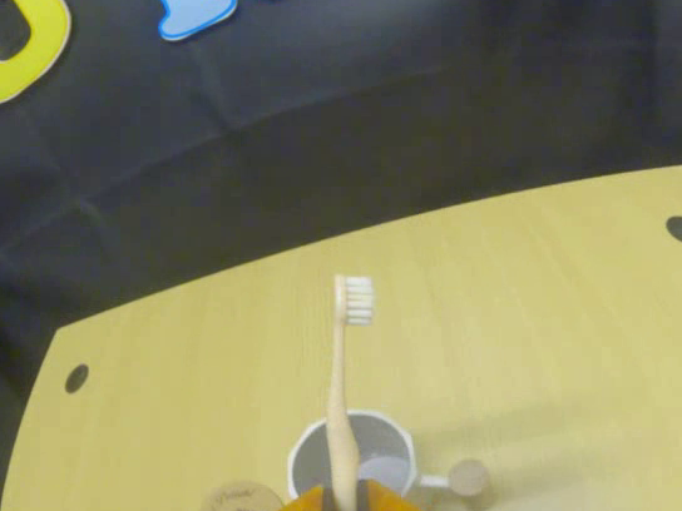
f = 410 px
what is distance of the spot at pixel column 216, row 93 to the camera 19in
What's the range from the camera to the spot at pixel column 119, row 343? 18in
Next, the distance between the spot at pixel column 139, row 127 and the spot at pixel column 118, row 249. 10in
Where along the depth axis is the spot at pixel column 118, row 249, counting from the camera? 26in
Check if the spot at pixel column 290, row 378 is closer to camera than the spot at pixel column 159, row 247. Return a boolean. True
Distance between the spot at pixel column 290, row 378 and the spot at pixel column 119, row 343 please 11in
